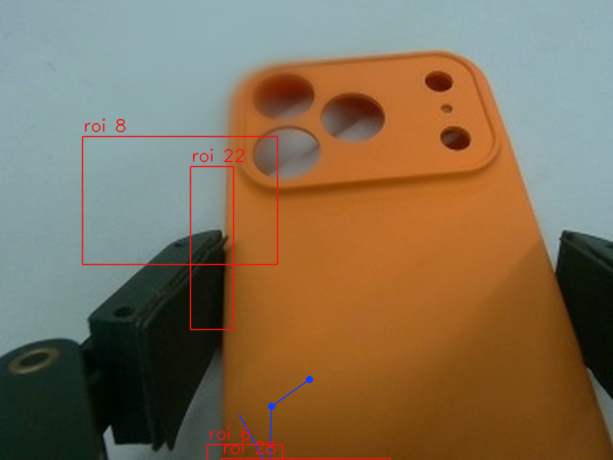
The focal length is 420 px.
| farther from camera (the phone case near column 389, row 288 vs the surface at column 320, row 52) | The surface at column 320, row 52 |
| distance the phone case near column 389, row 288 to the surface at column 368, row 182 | 2.4cm |
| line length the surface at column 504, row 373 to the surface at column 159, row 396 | 5.9cm |
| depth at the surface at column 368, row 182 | 9.2cm |
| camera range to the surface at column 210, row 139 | 13.0cm |
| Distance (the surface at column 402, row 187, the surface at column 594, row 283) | 4.2cm |
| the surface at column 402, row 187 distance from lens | 9.1cm |
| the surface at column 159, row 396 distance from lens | 6.5cm |
